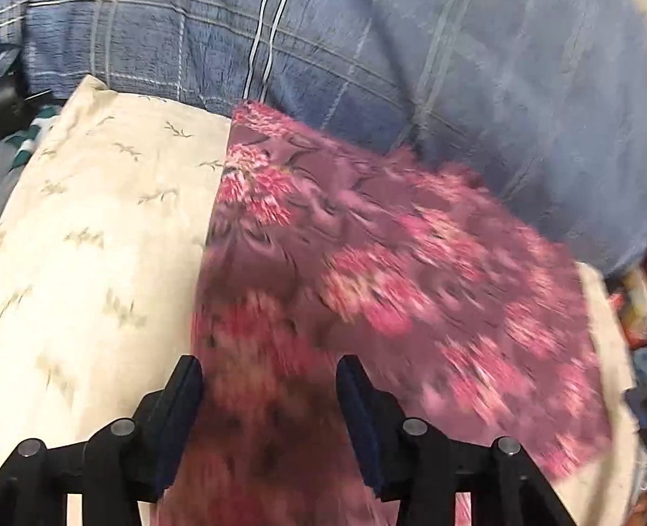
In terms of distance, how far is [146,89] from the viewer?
0.206 metres

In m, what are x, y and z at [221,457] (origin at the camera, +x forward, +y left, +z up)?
(0.095, 0.033, -0.066)

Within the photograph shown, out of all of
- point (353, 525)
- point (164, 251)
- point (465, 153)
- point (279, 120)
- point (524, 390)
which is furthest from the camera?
point (465, 153)

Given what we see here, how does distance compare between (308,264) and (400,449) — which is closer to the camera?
(400,449)

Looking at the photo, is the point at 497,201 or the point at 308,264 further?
the point at 497,201

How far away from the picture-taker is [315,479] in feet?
0.337

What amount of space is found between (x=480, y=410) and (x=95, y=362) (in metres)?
0.182

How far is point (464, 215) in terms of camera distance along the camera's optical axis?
0.249 m

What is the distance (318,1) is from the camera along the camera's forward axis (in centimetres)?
18.4

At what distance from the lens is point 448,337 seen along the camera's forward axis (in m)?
0.170

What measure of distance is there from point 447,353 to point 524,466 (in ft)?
0.346

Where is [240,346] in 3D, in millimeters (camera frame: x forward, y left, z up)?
(121, 31, -32)

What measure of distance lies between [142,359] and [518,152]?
14.23 inches

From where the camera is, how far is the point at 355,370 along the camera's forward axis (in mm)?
103

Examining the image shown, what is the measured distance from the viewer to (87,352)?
95mm

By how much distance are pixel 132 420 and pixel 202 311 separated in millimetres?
60

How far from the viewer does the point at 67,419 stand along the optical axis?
80 millimetres

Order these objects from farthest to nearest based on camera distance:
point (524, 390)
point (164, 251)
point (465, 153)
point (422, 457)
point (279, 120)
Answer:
point (465, 153)
point (279, 120)
point (524, 390)
point (164, 251)
point (422, 457)

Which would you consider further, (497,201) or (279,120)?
(497,201)

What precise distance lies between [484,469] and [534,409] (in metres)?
0.152

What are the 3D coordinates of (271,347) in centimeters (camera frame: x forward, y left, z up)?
(12.6, 2.0, -3.3)

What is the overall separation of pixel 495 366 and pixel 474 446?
0.398 feet

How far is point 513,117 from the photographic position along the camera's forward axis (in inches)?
10.35
